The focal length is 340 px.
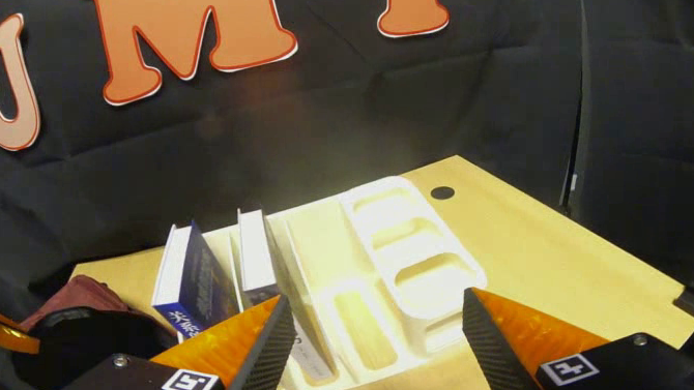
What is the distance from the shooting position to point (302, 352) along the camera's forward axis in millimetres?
329

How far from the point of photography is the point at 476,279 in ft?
1.094

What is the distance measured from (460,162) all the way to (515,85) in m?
0.274

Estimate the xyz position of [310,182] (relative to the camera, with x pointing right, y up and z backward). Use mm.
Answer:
(-80, 30, -718)

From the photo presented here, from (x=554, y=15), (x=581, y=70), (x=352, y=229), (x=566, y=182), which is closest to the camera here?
(x=352, y=229)

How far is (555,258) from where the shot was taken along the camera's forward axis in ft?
1.563

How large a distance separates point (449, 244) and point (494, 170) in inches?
24.26

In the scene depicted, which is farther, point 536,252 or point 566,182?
point 566,182

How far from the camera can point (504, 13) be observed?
22.49 inches

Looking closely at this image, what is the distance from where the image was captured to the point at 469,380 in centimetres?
33.8

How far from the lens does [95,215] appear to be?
23.74 inches

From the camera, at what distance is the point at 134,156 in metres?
0.546

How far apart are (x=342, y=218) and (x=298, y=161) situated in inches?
9.78

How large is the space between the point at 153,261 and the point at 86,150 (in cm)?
32.8

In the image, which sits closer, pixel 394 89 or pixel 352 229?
pixel 352 229

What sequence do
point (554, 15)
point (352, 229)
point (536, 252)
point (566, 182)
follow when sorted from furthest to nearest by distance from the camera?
point (566, 182) → point (554, 15) → point (536, 252) → point (352, 229)

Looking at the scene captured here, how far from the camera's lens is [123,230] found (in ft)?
2.145

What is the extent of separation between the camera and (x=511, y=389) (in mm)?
79

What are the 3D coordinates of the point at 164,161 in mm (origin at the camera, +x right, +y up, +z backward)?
(-357, 62, -574)

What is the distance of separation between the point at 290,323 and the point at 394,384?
0.310 metres

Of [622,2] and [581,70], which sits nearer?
[622,2]

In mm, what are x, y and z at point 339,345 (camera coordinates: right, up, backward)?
(-13, -248, -436)

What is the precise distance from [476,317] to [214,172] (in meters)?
0.602
